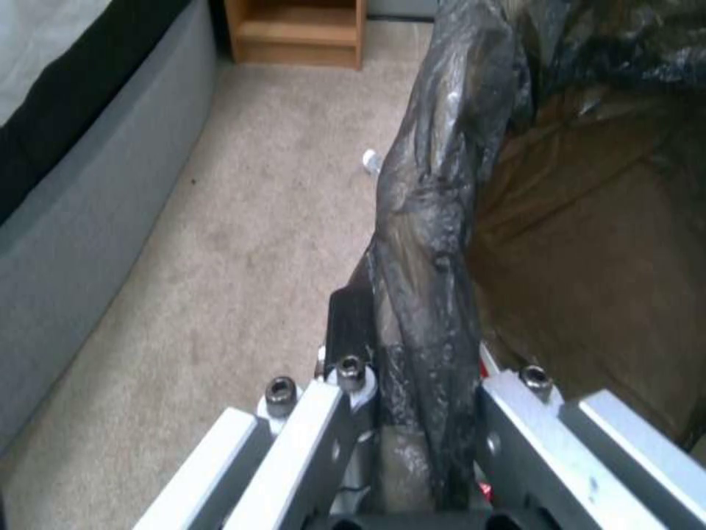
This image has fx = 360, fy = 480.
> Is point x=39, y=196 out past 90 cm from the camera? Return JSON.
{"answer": false}
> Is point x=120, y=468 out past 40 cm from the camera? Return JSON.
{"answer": true}
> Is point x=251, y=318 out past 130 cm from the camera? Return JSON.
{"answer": false}
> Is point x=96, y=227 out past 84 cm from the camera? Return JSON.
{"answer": false}
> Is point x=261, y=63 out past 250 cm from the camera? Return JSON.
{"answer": false}
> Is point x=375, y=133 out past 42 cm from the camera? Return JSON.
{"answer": true}
